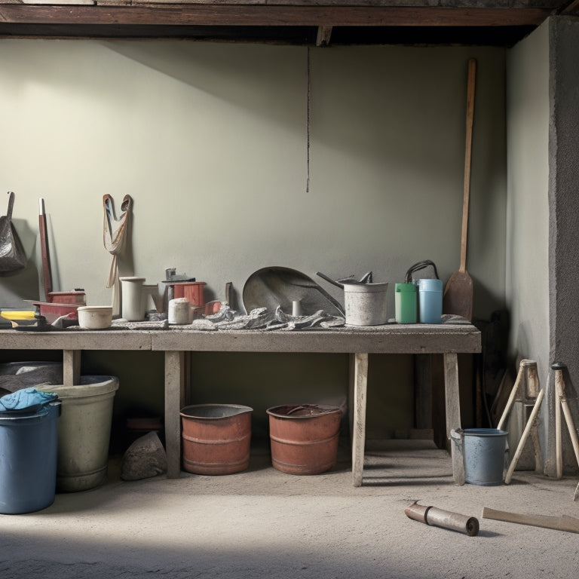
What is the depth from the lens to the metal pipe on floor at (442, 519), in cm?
352.2
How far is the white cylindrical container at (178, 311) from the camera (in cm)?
459.8
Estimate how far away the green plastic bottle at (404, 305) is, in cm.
464.8
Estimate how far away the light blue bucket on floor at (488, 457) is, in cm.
425.4
